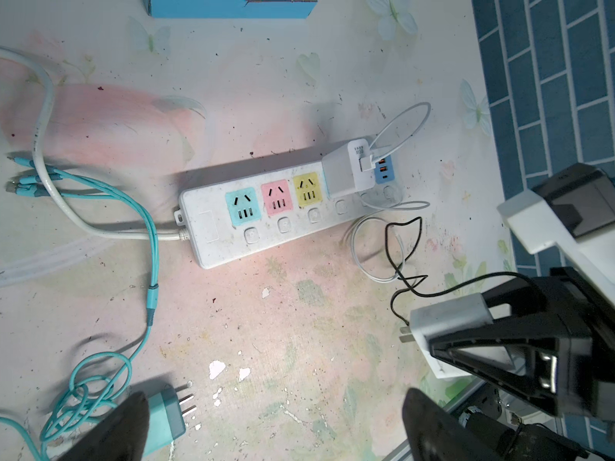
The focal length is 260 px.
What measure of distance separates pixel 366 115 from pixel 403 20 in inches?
6.60

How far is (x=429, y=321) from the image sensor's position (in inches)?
9.13

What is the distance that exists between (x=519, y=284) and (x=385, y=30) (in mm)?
384

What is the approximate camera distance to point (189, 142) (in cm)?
27.3

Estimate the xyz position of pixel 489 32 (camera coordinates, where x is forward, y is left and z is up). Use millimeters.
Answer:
(588, -352, 364)

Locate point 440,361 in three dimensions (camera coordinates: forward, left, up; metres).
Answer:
(0.230, -0.111, -0.105)

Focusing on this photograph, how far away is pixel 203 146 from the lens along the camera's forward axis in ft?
0.921

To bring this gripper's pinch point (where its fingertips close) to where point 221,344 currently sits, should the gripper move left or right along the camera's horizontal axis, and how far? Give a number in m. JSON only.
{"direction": "left", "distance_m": 0.088}

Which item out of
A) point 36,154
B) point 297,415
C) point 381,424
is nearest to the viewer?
point 36,154

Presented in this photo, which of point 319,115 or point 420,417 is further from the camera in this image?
point 319,115

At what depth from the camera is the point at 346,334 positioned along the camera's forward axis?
0.371 meters

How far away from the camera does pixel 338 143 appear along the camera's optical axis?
37.6 cm

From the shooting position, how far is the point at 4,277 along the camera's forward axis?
0.190 meters

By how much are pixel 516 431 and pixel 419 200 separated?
1.230ft

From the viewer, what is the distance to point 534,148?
58.7 centimetres

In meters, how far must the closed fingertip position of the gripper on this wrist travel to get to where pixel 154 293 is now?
0.202

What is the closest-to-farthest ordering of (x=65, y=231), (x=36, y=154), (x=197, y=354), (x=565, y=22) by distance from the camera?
(x=36, y=154) → (x=65, y=231) → (x=197, y=354) → (x=565, y=22)

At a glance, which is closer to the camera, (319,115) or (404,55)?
(319,115)

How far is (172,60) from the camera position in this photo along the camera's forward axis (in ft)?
0.879

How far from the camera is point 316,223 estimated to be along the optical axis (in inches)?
12.48

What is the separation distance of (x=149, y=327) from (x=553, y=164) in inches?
29.11

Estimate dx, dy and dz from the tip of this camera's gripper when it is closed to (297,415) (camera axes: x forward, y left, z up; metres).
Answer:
(0.237, 0.002, -0.172)

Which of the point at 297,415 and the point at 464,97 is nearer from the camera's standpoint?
the point at 297,415

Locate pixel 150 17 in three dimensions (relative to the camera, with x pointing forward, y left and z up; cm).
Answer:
(25.9, 16.2, 20.4)

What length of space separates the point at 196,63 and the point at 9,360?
322 millimetres

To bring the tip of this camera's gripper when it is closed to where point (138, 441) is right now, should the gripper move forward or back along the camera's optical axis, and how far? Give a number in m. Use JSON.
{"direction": "back", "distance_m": 0.017}

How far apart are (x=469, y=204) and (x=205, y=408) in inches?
21.09
